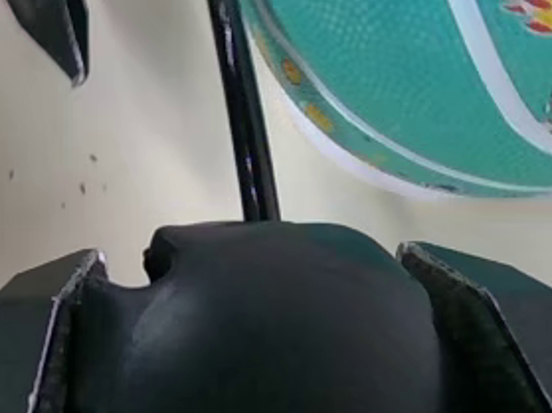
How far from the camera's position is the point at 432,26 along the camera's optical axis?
0.619ft

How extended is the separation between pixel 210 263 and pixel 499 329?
0.028m

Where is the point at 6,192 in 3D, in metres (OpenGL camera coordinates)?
(-0.092, 0.005, -0.256)

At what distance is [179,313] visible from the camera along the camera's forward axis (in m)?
0.073

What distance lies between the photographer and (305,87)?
0.739 ft

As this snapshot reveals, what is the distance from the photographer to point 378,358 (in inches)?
2.83

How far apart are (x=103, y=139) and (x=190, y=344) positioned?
0.212 meters

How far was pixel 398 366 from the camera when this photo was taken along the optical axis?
0.072 metres

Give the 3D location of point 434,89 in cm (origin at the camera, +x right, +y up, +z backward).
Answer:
(3.9, 2.9, -19.9)

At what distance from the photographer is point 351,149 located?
0.241m

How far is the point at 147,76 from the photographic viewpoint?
28.5 cm

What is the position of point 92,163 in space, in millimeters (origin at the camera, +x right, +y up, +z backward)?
(-65, 15, -267)

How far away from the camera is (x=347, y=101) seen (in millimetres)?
217

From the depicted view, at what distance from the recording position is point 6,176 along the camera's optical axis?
25.8 centimetres
